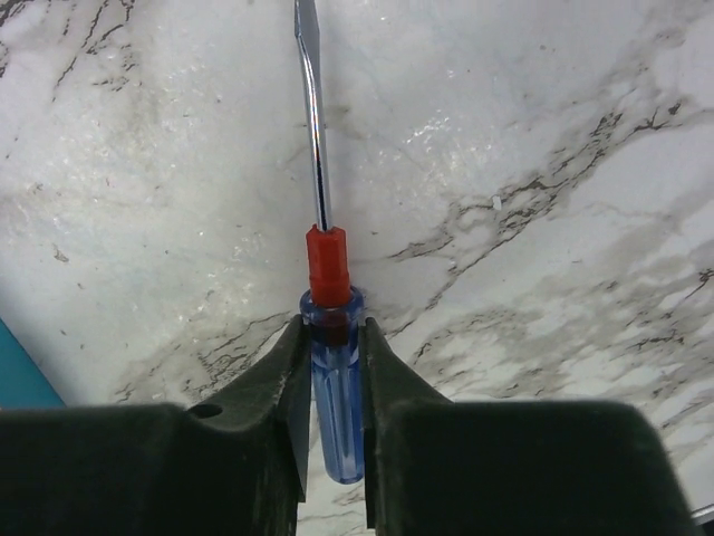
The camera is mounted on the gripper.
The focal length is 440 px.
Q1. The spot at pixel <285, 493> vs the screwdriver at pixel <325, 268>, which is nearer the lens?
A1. the spot at pixel <285, 493>

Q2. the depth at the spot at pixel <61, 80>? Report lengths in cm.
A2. 11.8 cm

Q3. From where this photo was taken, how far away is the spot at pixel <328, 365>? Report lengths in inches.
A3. 5.0 in

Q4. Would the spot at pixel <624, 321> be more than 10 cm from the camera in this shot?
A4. yes

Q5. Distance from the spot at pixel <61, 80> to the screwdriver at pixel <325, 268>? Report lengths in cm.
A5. 8.8 cm

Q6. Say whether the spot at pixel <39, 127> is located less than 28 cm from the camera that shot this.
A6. yes

